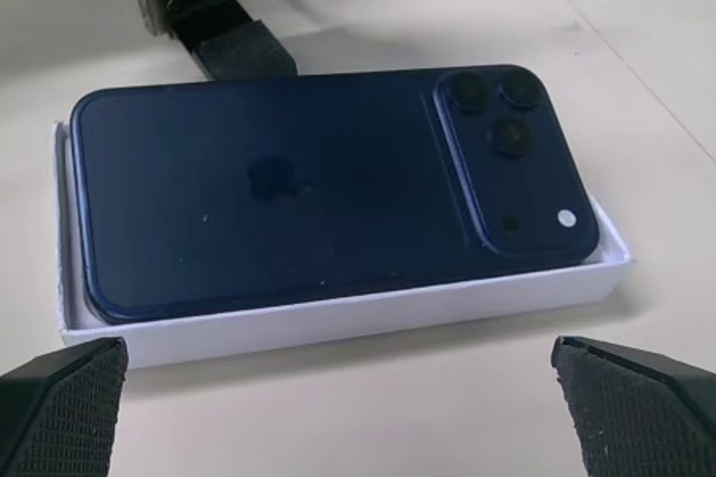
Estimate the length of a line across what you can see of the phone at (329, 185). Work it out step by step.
Actual span ≈ 16.1 cm
Opposite edges: (80, 210), (573, 161)
Apparent span = √((573 − 80)² + (210 − 161)²) = 495 px
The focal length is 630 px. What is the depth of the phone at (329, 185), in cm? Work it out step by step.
Depth = focal length × actual span / apparent span = 630 × 16.1 / 495 = 20.5 cm
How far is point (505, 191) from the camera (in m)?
0.20
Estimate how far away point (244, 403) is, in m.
0.18
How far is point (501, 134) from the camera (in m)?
0.21
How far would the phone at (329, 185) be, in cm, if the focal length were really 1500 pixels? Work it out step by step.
Depth = focal length × actual span / apparent span = 1500 × 16.1 / 495 = 48.8 cm
